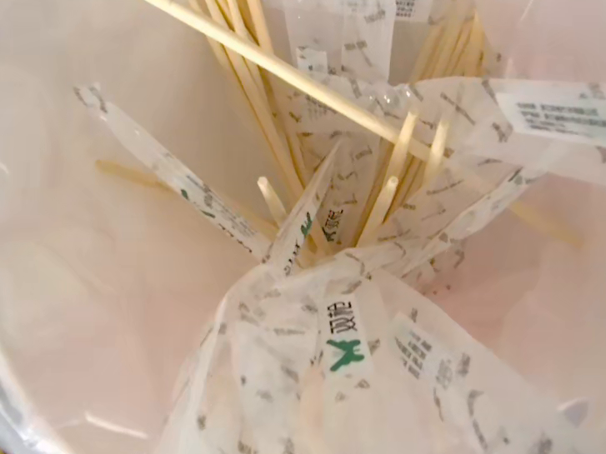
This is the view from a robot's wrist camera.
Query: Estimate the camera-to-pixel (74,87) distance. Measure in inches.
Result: 6.8 inches
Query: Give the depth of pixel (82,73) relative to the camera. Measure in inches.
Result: 6.9 inches
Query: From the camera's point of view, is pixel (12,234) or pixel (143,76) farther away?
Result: pixel (143,76)
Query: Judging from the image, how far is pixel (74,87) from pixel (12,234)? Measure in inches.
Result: 1.8 inches
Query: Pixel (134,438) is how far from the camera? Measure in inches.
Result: 5.7 inches
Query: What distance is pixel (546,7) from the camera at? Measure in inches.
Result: 6.5 inches
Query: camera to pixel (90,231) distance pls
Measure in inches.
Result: 6.7 inches
